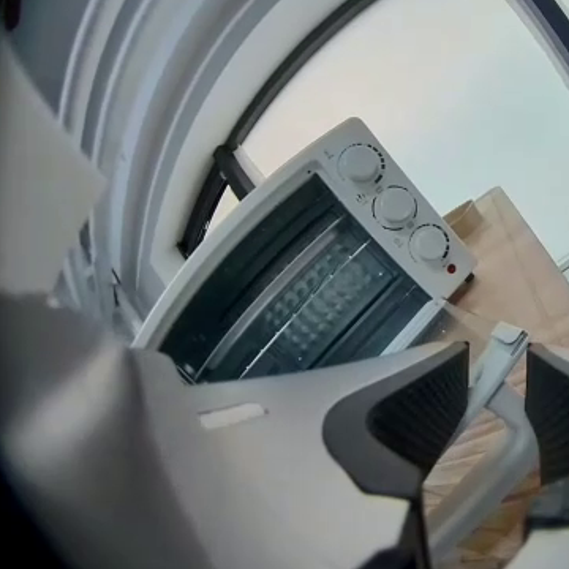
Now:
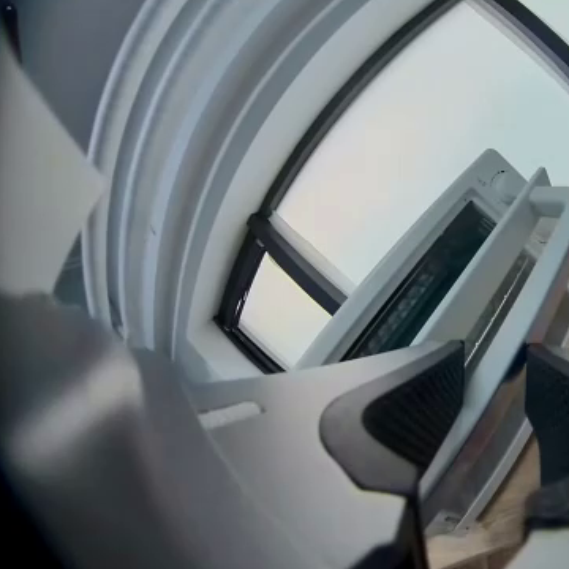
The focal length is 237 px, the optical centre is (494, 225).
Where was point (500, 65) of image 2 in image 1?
[487, 24]
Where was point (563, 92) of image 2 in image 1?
[550, 65]
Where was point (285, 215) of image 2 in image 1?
[250, 151]
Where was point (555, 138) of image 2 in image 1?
[530, 112]
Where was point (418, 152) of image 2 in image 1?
[383, 104]
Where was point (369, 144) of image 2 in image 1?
[336, 89]
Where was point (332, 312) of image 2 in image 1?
hidden
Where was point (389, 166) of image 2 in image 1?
[353, 114]
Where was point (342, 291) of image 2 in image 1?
hidden
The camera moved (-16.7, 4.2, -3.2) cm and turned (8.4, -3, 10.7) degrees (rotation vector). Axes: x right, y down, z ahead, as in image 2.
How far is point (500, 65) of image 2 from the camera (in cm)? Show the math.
Same point in image 1: (487, 24)
Lens distortion: too large to triangulate
Depth ~ 105.1 cm
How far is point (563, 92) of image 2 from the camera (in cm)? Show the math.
Same point in image 1: (550, 65)
Lens distortion: too large to triangulate
Depth ~ 109.8 cm
